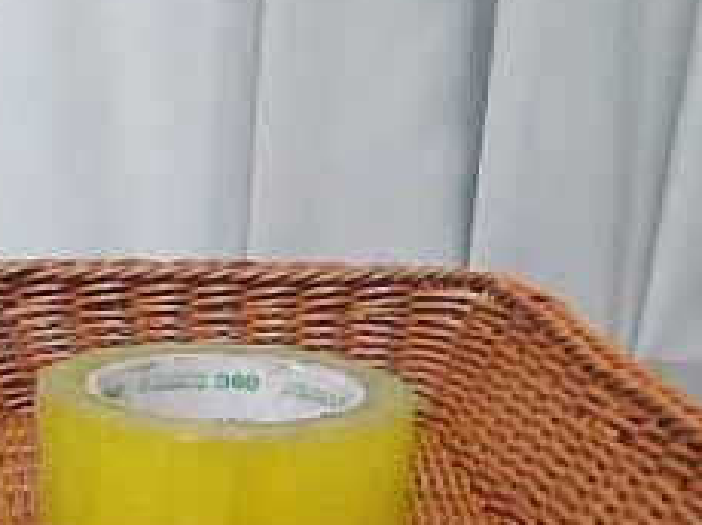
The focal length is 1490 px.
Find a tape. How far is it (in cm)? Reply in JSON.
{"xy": [166, 441], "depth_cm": 38.8}
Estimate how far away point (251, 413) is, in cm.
47.7
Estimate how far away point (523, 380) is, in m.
0.532
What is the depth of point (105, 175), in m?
0.761
